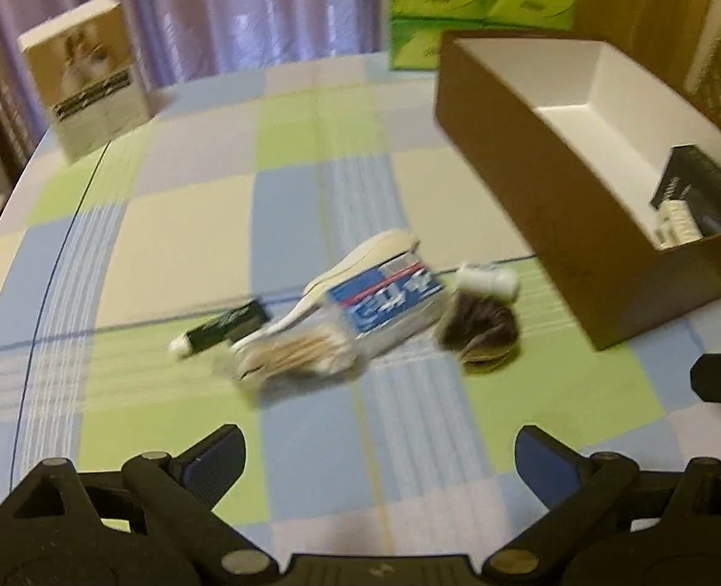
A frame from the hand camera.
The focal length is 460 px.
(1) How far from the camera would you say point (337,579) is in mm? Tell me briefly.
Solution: Point (337,579) lies at roughly 55 mm from the camera.
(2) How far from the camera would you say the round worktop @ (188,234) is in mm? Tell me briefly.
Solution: The round worktop @ (188,234) lies at roughly 421 mm from the camera.
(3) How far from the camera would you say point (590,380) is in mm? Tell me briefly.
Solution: Point (590,380) lies at roughly 312 mm from the camera.
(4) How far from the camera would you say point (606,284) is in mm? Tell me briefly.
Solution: Point (606,284) lies at roughly 293 mm from the camera.
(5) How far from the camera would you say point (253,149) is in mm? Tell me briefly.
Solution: Point (253,149) lies at roughly 501 mm from the camera.
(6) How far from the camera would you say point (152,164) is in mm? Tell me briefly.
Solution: Point (152,164) lies at roughly 500 mm from the camera.
